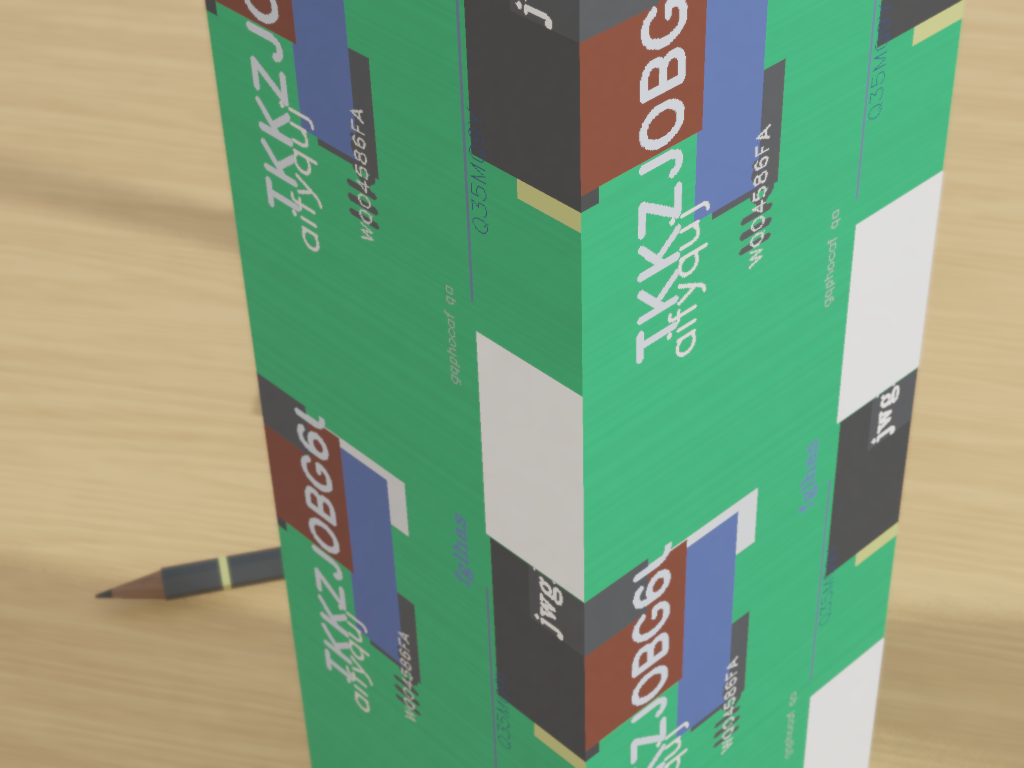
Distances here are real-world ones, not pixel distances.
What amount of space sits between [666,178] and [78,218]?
0.37 metres

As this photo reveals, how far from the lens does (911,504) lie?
466mm

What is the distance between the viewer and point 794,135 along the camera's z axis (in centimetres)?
24.9

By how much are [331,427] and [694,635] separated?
63 millimetres

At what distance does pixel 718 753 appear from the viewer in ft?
1.03

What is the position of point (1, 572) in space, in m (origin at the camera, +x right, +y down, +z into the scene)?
(-0.120, 0.044, 0.456)

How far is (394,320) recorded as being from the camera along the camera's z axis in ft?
0.88

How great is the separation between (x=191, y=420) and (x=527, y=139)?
0.944 ft

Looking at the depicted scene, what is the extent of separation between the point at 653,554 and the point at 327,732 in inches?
4.07

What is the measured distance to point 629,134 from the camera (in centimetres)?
22.5

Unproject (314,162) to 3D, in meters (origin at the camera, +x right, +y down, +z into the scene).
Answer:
(-0.027, -0.030, 0.264)

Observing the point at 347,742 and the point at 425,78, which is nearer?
the point at 425,78

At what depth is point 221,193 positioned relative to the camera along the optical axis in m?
0.58

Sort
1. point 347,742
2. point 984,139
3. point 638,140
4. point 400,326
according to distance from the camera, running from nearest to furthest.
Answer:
point 638,140, point 400,326, point 347,742, point 984,139

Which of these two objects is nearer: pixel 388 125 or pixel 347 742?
pixel 388 125

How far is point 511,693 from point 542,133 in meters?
0.10

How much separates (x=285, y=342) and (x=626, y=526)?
64mm

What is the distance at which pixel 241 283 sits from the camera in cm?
54.6

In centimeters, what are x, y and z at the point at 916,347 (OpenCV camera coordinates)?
(6.2, -0.6, 29.9)

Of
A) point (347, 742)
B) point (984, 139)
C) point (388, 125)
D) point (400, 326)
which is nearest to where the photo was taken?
point (388, 125)

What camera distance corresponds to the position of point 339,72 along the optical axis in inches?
9.83

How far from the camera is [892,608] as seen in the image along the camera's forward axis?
1.440 feet

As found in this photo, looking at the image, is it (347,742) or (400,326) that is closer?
(400,326)
